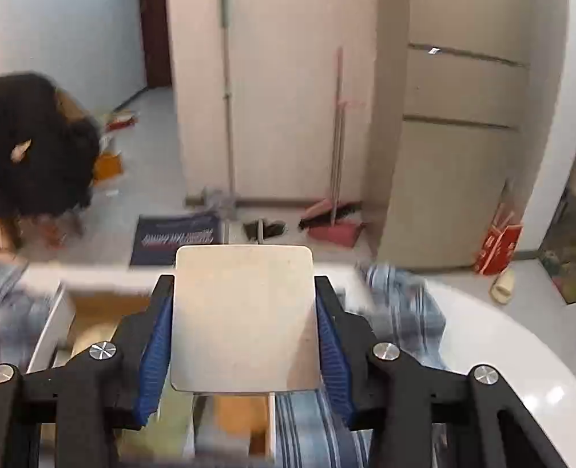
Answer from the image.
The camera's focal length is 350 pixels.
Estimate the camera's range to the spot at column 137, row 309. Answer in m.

0.371 m.

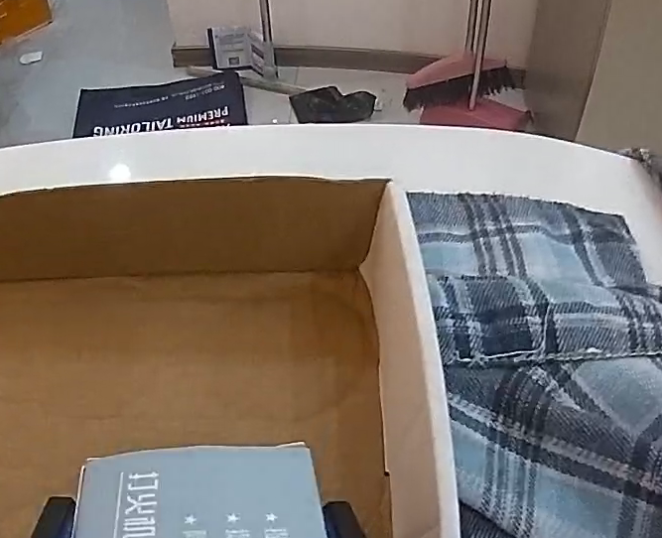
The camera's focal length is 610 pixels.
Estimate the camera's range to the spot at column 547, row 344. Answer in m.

0.172 m.

